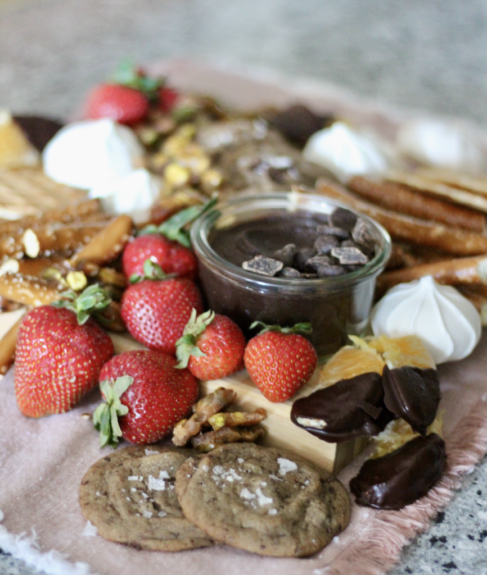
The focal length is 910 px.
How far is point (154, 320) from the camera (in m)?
0.401
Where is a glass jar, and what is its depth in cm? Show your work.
Pixel: (281, 293)
Edge pixels: (191, 236), (370, 307)
Apparent size = sqrt((370 - 191)^2 + (307 - 236)^2) = 193 px
Physical size: about 8.6 cm
Distance from the camera = focal length * physical size / apparent size = 910 * 8.6 / 193 = 40.5 cm
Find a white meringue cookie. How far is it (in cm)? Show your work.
Pixel: (429, 318)
Edge pixels: (378, 302), (480, 335)
Apparent size = sqrt((480 - 378)^2 + (335 - 302)^2) = 107 px
Physical size: about 5.0 cm
Distance from the camera = focal length * physical size / apparent size = 910 * 5.0 / 107 = 42.5 cm
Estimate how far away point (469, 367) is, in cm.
43.7
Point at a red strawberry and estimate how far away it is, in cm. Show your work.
Pixel: (59, 356)
Edge pixels: (30, 415), (94, 286)
Apparent size = sqrt((94 - 30)^2 + (415 - 286)^2) = 144 px
Physical size: about 6.2 cm
Distance from the camera = focal length * physical size / apparent size = 910 * 6.2 / 144 = 39.2 cm
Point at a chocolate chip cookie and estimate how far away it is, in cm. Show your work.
Pixel: (262, 500)
Edge pixels: (175, 481), (348, 519)
Apparent size = sqrt((348 - 175)^2 + (519 - 481)^2) = 177 px
Physical size: about 6.8 cm
Distance from the camera = focal length * physical size / apparent size = 910 * 6.8 / 177 = 35.0 cm
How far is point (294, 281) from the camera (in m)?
0.386
